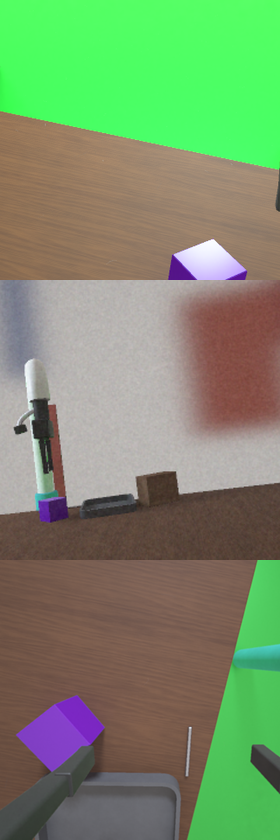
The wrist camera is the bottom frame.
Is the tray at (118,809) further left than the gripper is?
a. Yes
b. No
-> a. Yes
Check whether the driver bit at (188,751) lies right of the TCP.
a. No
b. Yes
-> b. Yes
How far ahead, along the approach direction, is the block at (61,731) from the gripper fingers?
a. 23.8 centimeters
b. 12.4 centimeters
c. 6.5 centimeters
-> c. 6.5 centimeters
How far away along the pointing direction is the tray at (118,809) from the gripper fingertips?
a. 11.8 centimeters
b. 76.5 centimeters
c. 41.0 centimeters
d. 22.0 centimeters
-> a. 11.8 centimeters
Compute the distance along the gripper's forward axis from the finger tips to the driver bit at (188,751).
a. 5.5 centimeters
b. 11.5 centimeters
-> b. 11.5 centimeters
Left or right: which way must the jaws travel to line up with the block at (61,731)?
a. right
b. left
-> b. left
